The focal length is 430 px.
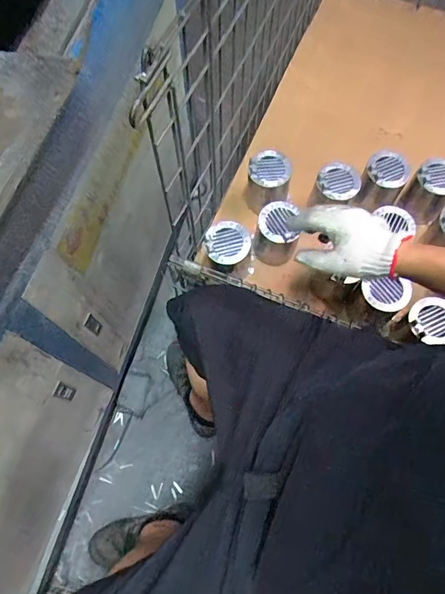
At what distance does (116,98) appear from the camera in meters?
0.675

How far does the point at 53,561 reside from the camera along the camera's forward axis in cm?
91.6

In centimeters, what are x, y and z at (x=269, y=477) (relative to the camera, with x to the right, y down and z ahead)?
(4.9, 18.8, 44.7)

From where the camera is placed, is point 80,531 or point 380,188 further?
point 80,531

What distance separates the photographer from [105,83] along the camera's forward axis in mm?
636

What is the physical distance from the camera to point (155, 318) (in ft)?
3.971

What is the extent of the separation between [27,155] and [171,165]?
0.327 meters

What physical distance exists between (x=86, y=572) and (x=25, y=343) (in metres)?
0.745

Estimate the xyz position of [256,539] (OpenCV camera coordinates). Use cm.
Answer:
(3.4, 24.3, 42.9)

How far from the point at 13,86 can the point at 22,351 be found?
1.128 feet

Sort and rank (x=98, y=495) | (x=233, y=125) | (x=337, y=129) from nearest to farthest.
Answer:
(x=233, y=125) → (x=337, y=129) → (x=98, y=495)

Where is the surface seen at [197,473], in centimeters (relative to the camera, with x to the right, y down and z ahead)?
(-6.6, 46.4, 112.9)

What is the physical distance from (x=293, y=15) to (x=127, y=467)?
1201mm

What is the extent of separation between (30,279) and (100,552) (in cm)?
76.7

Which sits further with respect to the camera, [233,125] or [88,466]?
[88,466]

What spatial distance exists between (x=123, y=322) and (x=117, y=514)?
0.506m

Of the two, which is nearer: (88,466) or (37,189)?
(37,189)

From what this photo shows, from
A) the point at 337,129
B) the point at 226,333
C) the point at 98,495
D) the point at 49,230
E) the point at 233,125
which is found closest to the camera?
the point at 49,230

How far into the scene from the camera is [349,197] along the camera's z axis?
0.834 metres

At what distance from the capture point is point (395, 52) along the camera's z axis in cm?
69.6

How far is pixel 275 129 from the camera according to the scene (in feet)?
3.616

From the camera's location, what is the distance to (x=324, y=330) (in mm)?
638

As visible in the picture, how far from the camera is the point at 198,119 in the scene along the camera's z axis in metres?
0.669
